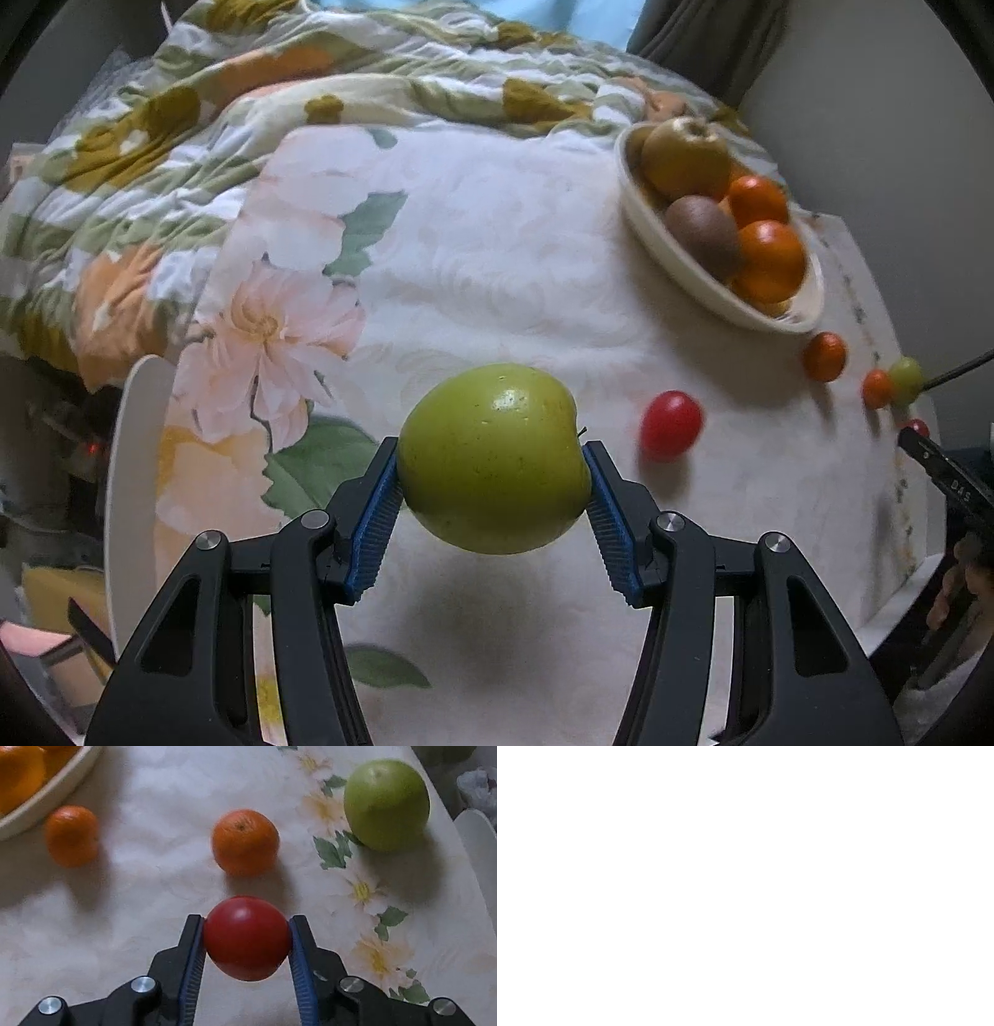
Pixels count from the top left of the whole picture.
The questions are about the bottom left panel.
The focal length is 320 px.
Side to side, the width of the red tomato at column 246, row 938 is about 1.2 inches.
